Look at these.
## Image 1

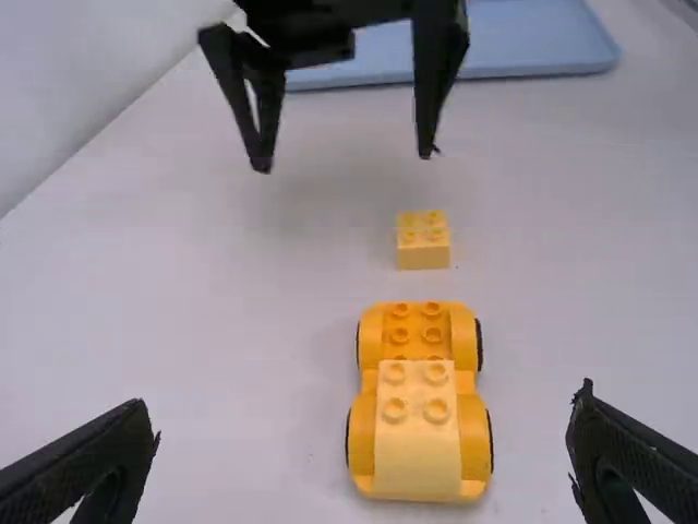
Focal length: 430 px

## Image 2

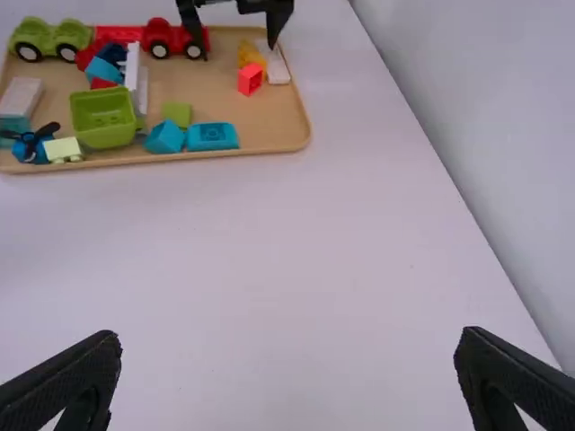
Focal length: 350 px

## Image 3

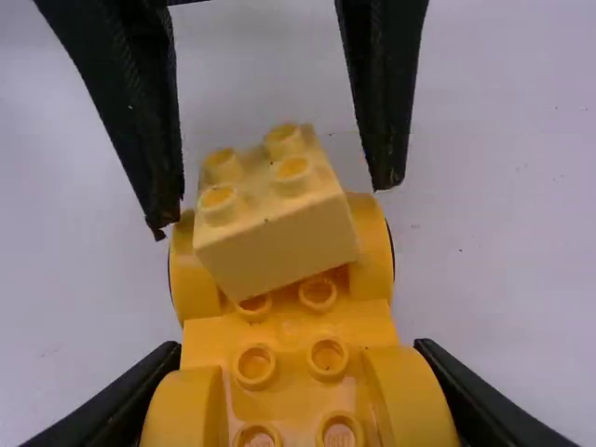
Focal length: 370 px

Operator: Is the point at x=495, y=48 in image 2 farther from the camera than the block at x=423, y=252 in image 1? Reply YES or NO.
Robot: YES
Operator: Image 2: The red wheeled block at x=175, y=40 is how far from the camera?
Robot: 50.6 centimeters
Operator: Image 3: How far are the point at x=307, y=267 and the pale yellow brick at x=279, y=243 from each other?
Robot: 1.0 centimeters
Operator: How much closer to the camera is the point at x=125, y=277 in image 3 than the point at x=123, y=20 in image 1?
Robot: 42.7 centimeters
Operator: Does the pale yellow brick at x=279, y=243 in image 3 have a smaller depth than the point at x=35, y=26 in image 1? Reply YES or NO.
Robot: YES
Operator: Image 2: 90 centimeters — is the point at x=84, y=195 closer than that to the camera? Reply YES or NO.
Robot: YES
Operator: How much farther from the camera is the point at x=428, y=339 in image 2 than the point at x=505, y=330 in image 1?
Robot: 11.9 centimeters
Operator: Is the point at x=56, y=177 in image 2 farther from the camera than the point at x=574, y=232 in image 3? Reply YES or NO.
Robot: YES
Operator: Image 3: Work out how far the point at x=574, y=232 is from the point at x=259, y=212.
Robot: 11.6 centimeters
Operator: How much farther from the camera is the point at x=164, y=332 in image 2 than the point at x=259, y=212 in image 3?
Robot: 24.5 centimeters
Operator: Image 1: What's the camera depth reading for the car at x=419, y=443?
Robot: 16.0 centimeters
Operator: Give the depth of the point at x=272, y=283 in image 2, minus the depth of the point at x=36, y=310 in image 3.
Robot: 24.7 centimeters
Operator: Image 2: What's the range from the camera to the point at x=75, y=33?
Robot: 48.3 centimeters
